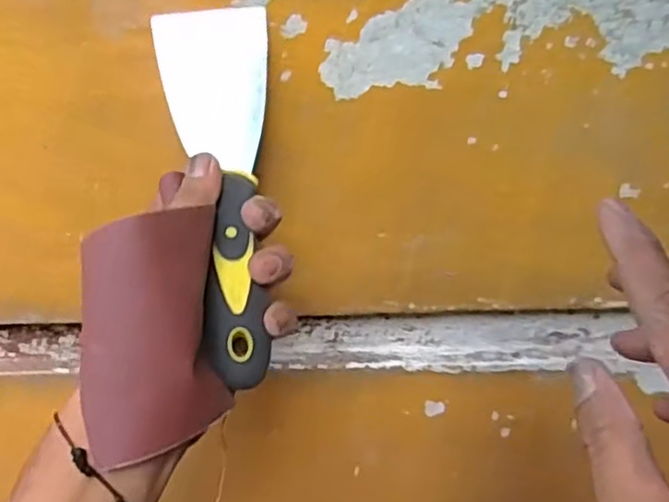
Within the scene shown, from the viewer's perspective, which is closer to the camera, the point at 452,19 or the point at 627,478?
the point at 627,478

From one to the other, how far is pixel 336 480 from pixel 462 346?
0.144 meters

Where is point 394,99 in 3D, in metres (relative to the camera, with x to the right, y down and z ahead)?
(0.033, -0.090, 0.412)

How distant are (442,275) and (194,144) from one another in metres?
0.203

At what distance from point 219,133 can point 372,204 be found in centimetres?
12.3

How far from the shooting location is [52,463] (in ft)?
0.925

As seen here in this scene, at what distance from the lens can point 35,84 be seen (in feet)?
1.184

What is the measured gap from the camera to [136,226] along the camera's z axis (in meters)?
0.286

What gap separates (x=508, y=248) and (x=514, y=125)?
85mm

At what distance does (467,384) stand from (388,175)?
181 mm

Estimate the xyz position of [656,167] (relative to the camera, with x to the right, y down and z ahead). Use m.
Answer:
(0.198, -0.054, 0.468)

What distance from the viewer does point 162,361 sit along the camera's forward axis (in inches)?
11.33

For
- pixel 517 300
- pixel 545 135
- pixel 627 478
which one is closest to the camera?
pixel 627 478

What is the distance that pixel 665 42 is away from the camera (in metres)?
0.429

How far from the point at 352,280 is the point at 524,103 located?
15.2 centimetres

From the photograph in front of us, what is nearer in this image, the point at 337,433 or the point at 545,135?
the point at 545,135

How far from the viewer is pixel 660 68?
435 mm

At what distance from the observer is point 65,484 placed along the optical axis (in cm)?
28.0

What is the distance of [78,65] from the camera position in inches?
14.28

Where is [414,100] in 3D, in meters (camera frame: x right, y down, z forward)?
(0.045, -0.090, 0.415)

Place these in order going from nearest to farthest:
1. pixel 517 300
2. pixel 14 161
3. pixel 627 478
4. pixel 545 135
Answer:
pixel 627 478, pixel 14 161, pixel 545 135, pixel 517 300

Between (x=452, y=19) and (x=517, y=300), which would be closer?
(x=452, y=19)

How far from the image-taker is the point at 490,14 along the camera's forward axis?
0.399 m
